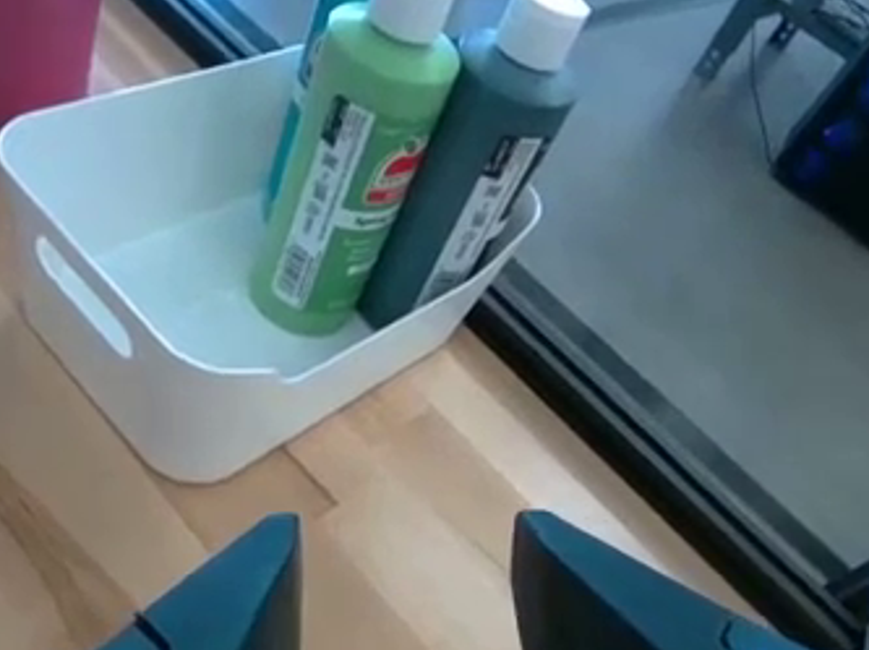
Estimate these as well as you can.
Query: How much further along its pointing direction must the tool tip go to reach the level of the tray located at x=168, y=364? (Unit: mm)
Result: 161 millimeters in the pointing direction.
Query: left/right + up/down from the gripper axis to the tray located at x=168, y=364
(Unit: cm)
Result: The gripper should go 6.7 centimeters left and 2.5 centimeters down.
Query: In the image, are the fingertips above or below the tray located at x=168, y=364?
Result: In the image, the fingertips are below the tray located at x=168, y=364.
